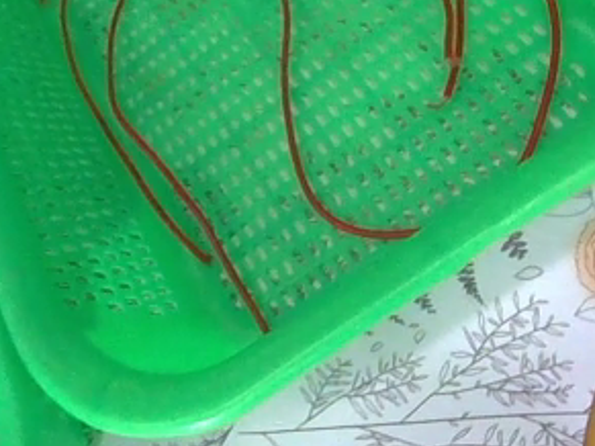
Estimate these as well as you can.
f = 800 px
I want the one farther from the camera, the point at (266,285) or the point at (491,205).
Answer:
point at (266,285)
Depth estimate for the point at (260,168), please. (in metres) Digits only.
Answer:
0.357
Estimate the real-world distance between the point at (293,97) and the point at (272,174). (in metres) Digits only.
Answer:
0.037
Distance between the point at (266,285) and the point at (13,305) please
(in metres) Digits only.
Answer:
0.113
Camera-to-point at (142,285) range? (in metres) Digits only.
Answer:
0.325
